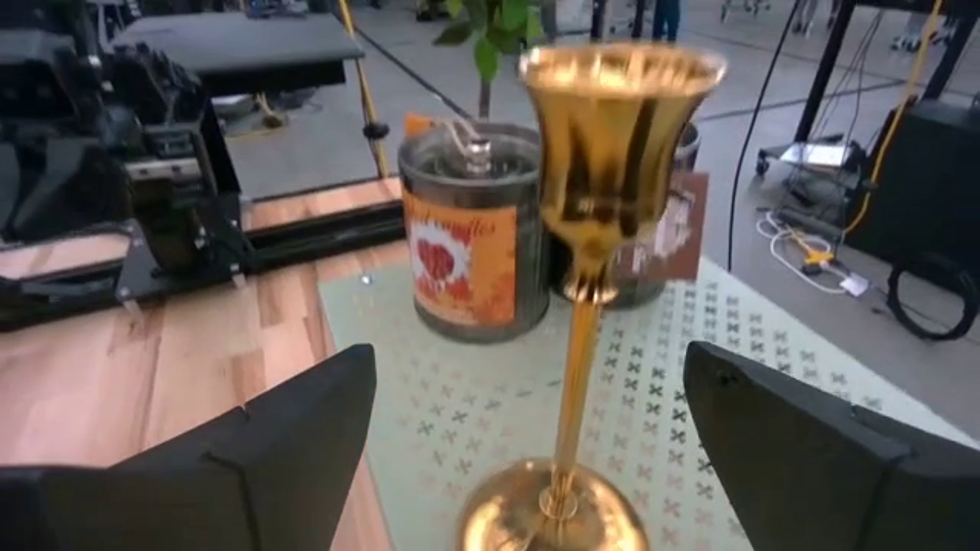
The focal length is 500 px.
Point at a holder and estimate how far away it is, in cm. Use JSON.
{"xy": [476, 230], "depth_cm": 21.9}
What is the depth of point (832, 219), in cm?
212.6
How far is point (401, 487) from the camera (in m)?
0.197
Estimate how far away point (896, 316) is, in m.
1.641
